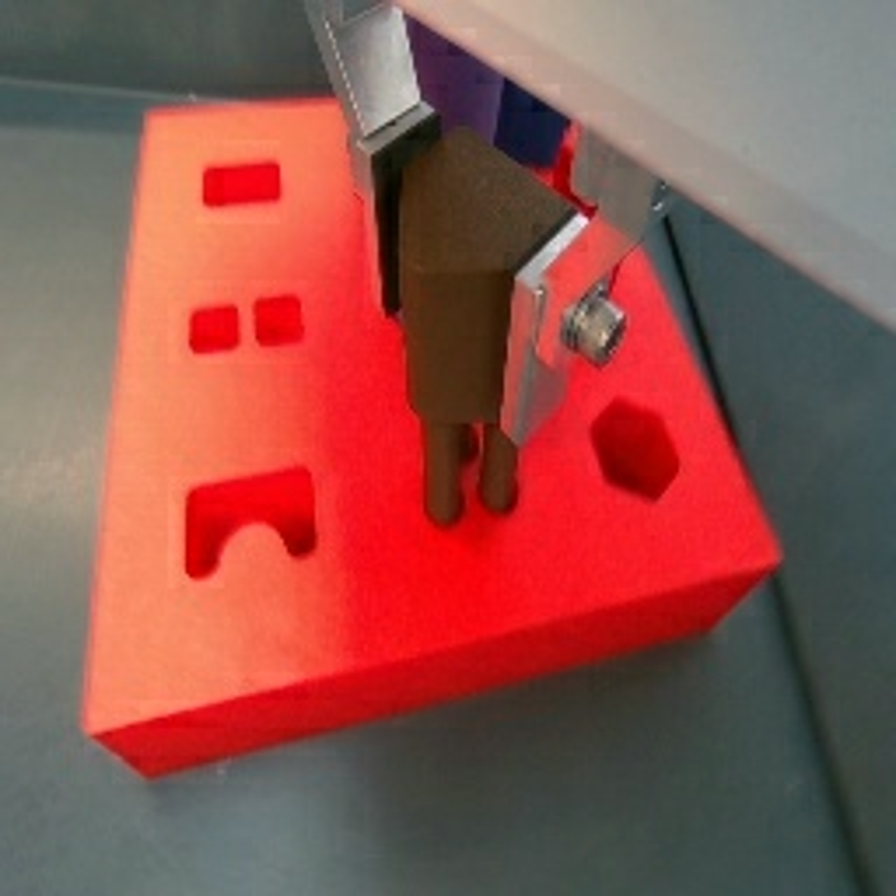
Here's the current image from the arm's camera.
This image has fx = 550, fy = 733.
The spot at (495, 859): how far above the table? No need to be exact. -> About 0 cm
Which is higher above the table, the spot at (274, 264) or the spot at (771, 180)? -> The spot at (771, 180)
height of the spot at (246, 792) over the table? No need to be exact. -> About 0 cm
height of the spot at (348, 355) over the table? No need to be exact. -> About 5 cm
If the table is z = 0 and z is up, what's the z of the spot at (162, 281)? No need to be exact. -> About 5 cm
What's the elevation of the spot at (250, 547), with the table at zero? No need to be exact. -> About 5 cm
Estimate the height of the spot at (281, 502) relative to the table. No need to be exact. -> About 4 cm
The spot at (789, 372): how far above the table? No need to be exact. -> About 3 cm
